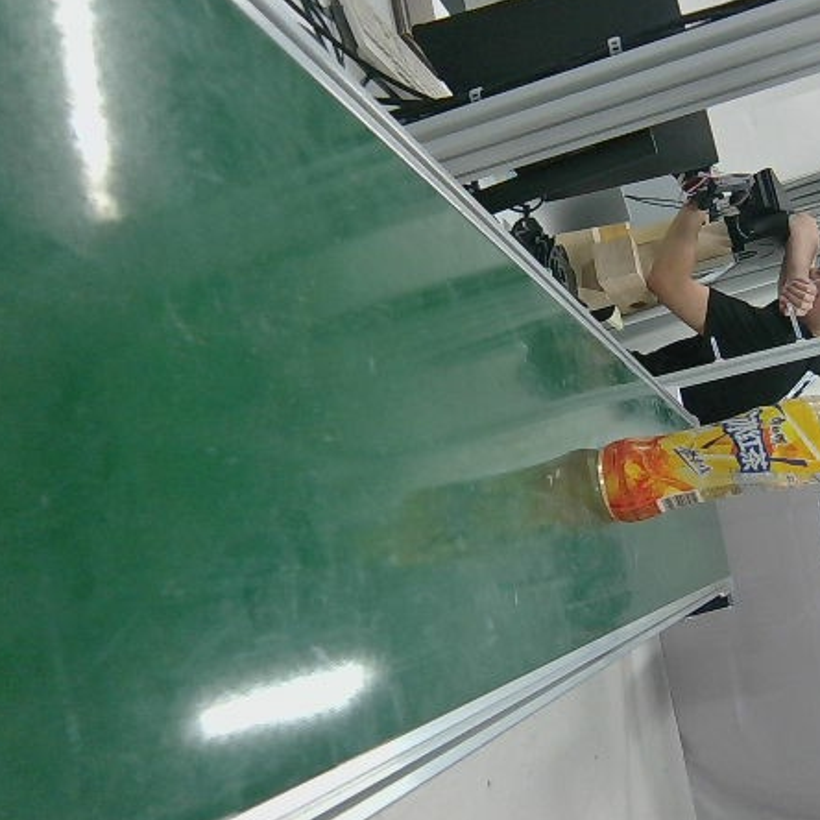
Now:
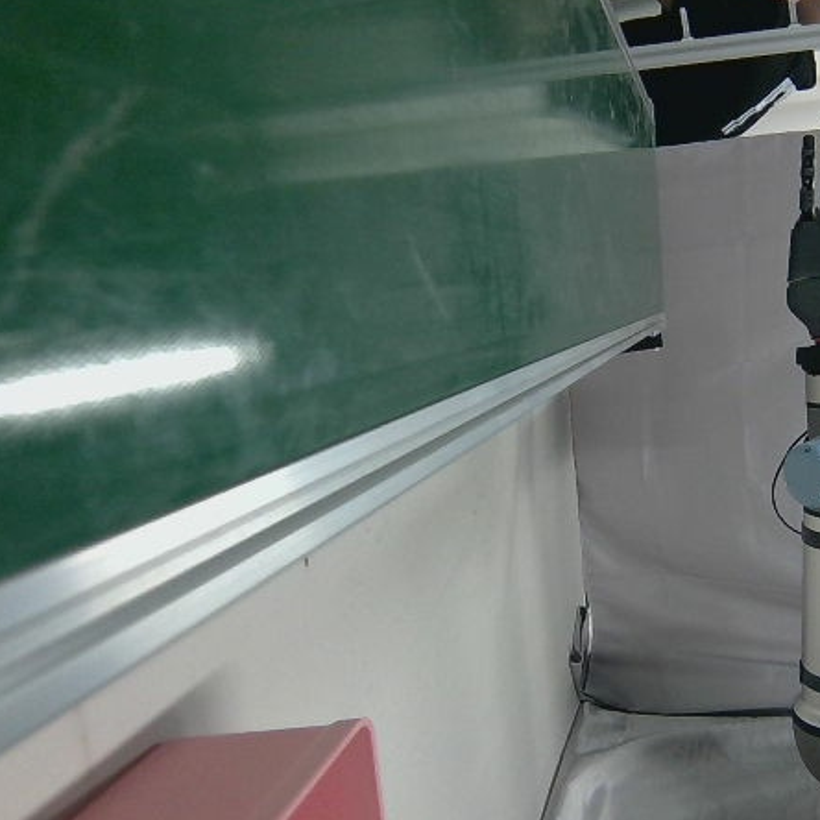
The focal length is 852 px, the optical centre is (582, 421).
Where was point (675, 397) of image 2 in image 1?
[755, 649]
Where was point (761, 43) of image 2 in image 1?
[776, 356]
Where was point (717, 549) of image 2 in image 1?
[817, 789]
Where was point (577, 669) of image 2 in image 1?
out of view
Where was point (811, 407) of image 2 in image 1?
out of view
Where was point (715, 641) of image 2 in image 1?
out of view
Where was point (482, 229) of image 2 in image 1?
[597, 553]
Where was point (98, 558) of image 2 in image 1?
[507, 687]
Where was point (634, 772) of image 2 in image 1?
out of view
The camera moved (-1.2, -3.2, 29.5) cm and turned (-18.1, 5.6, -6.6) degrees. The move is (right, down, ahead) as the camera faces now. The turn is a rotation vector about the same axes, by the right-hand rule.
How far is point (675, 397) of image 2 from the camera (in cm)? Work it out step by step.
Same point in image 1: (755, 649)
Lens distortion: small
Without the rotation = (755, 649) rotated by (18.1, -5.6, 6.6) degrees = (654, 386)
Parallax in x = 654 − 675 = -21 px
Pixels from centre = 654 − 582 = 72 px
Depth = (focal length × move right − pixels from centre × move ahead) / parallax = (852 × (-1.2) − 72 × 29.5) / (-21) = (-1022.4 − 2124) / (-21) = -3146.4 / (-21) = 149.8 cm
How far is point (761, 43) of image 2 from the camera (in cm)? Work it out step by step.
Same point in image 1: (776, 356)
Lens distortion: small
Without the rotation = (776, 356) rotated by (18.1, -5.6, 6.6) degrees = (723, 93)
Parallax in y = 93 − 43 = 50 px
Pixels from centre = 93 − 421 = -328 px
Depth = (focal length × move down − pixels from centre × move ahead) / parallax = (852 × (-3.2) − (-328) × 29.5) / 50 = (-2726.4 − (-9676)) / 50 = 6949.6 / 50 = 139.0 cm
